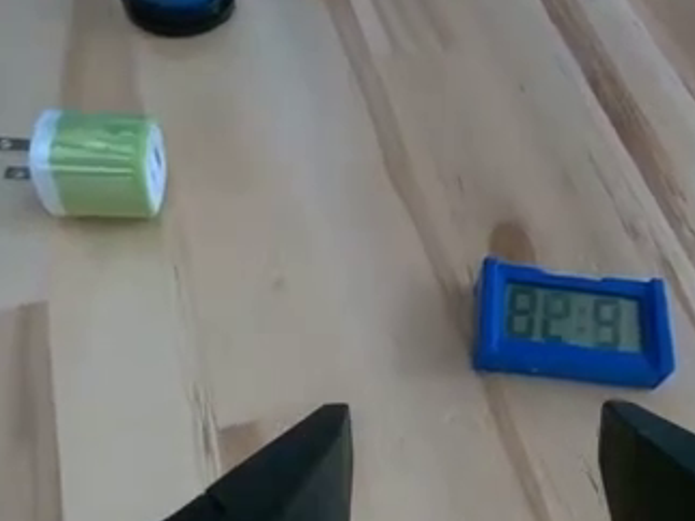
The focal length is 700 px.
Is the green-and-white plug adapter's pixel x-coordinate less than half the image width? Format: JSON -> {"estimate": "yes"}
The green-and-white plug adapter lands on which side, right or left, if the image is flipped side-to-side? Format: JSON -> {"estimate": "right"}
